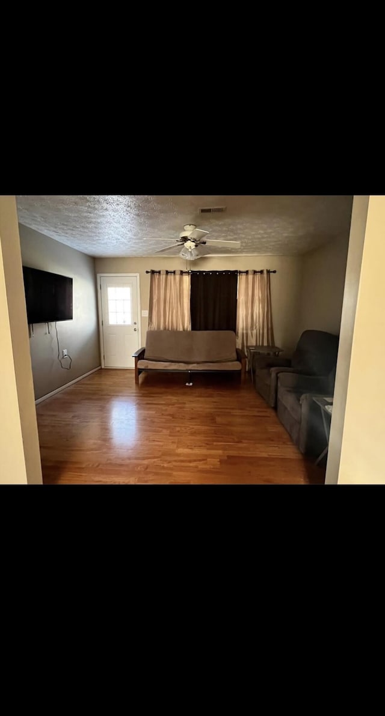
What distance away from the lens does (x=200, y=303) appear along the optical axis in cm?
466

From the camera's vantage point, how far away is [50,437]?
2332mm

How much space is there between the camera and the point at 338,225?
2.81 m

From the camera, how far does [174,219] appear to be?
2.67 meters

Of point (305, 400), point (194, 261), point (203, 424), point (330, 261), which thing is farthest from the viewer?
point (194, 261)

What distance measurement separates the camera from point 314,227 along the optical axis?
2.91 meters

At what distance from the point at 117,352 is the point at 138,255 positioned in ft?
6.28

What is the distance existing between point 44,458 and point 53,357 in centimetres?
201

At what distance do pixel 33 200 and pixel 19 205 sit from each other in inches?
9.1

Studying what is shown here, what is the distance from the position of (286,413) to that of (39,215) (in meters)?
3.34

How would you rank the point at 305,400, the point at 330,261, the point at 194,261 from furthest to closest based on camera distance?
the point at 194,261
the point at 330,261
the point at 305,400

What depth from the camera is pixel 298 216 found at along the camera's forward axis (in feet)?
8.40

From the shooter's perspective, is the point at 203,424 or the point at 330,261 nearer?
the point at 203,424

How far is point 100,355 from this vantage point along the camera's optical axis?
4965 mm

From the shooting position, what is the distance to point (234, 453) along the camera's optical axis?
207 centimetres

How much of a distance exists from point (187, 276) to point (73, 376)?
2.69 metres

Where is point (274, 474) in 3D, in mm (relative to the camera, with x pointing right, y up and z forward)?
(606, -863, 1806)

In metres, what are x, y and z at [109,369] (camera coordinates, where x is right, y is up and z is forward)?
(-1.68, -0.24, 4.93)

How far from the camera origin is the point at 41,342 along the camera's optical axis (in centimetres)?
335

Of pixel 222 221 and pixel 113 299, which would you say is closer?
pixel 222 221

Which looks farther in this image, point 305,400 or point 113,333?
point 113,333

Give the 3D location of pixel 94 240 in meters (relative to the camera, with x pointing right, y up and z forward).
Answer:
(-1.40, 1.68, 3.49)

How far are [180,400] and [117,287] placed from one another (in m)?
2.75
